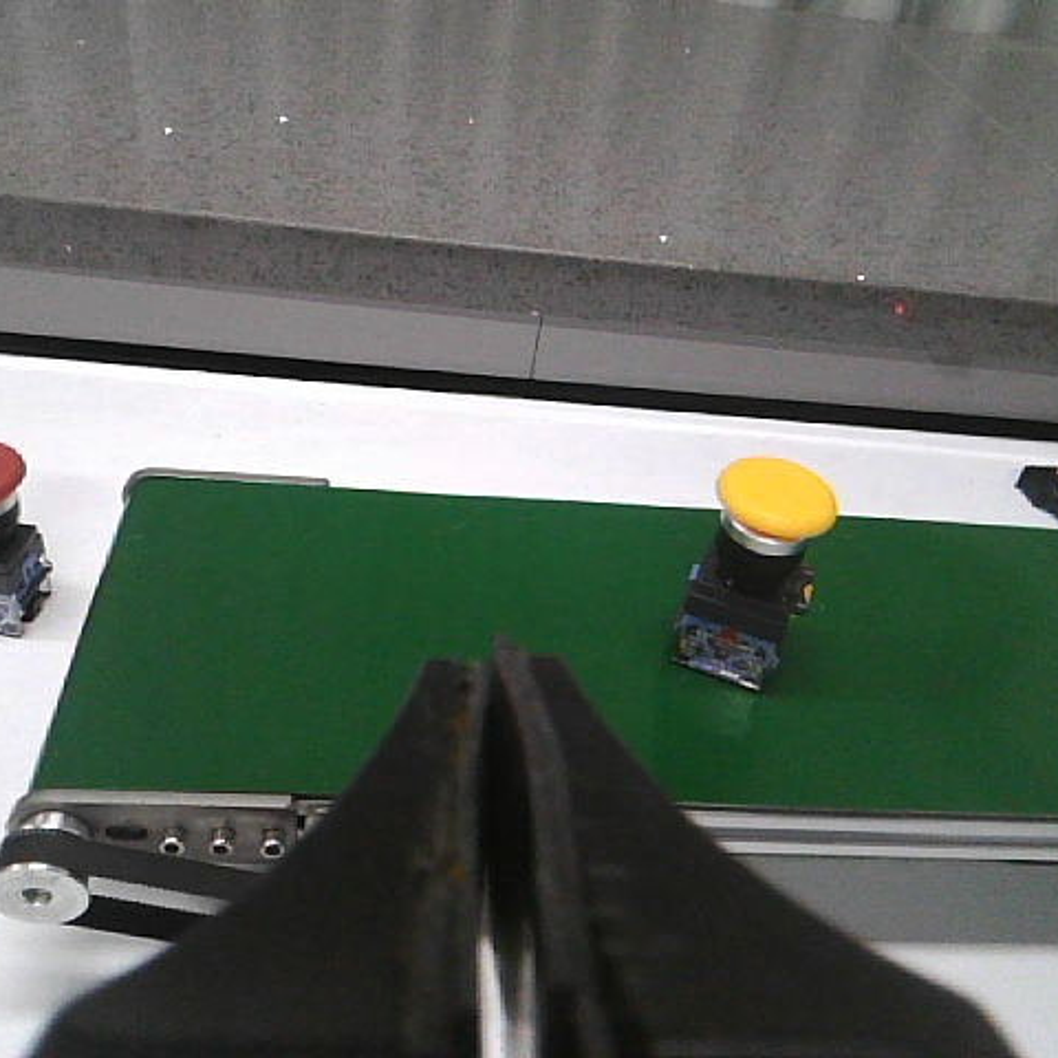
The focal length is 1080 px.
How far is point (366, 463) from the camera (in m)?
0.570
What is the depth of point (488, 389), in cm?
63.7
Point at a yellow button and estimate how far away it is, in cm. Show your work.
Pixel: (783, 501)
Opposite edges: (718, 479), (834, 517)
Apparent size = √((834 − 718)² + (517 − 479)²) = 122 px
Actual size ≈ 3.8 cm
Distance = focal length × actual size / apparent size = 1080 × 3.8 / 122 = 33.6 cm
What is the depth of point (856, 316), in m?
0.604
